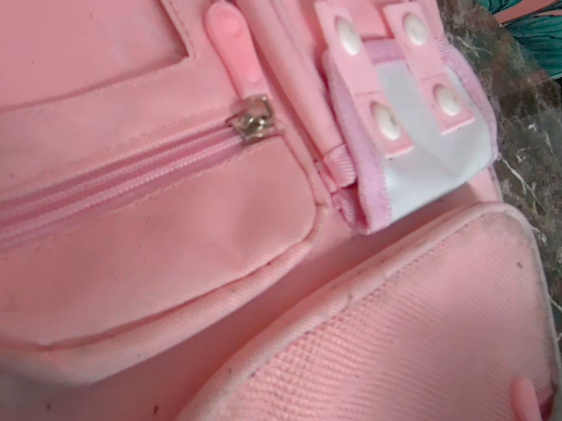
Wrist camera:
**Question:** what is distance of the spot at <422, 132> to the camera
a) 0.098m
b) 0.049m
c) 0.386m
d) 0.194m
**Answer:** d) 0.194m

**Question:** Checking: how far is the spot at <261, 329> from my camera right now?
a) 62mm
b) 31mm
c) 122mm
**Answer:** c) 122mm

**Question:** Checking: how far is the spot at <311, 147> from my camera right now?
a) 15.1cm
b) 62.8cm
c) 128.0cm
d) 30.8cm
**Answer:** a) 15.1cm

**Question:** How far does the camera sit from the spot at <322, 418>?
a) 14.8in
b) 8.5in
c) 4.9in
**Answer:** c) 4.9in

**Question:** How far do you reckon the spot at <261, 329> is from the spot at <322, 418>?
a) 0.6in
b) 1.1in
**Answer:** b) 1.1in

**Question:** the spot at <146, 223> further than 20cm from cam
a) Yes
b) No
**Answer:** b) No

